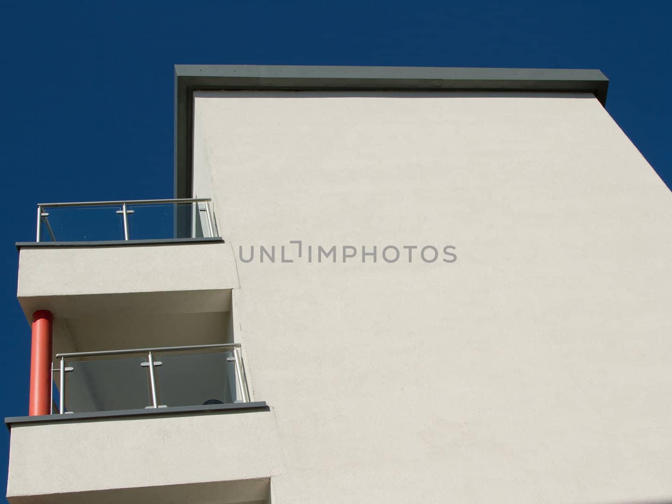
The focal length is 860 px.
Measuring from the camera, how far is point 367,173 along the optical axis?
10434 millimetres

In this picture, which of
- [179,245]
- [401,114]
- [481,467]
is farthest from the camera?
[401,114]

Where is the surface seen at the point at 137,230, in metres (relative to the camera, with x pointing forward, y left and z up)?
(9.50, 2.18, 0.23)

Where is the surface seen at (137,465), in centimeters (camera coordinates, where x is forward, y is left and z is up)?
(722, 166, -178)

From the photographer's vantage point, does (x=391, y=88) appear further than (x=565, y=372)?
Yes

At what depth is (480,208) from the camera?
1008 cm

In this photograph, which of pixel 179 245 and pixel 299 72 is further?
pixel 299 72

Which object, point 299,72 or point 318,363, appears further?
point 299,72

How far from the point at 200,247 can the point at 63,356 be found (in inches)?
75.2

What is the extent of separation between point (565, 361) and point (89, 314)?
4.94 meters

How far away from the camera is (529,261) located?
944cm

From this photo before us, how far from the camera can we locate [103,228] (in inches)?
372

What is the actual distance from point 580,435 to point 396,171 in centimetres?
405

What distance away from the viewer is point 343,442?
7605 mm

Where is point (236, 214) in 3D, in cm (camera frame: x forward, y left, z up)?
(975, 112, 42)

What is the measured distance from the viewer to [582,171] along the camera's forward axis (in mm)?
10784

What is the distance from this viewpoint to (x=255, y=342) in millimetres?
8393

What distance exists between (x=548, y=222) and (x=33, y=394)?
5.87 meters

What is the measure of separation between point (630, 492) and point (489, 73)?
6603 millimetres

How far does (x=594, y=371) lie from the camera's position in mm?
8393

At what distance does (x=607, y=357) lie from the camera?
8.53m

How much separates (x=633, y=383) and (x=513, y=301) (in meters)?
1.46

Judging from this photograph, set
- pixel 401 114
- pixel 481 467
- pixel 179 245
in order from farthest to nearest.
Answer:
pixel 401 114 → pixel 179 245 → pixel 481 467
